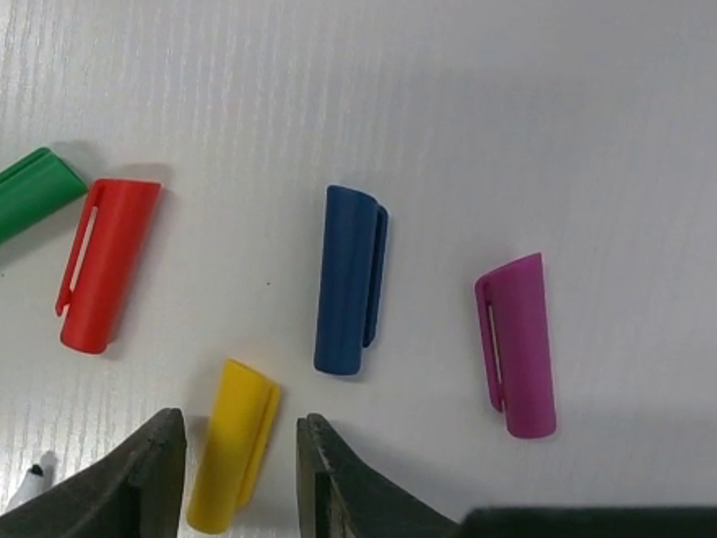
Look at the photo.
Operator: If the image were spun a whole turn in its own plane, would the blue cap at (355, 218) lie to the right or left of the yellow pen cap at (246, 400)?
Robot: right
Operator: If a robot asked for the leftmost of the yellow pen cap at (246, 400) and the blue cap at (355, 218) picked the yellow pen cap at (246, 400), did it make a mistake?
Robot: no
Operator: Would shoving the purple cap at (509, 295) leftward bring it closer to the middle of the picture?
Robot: yes
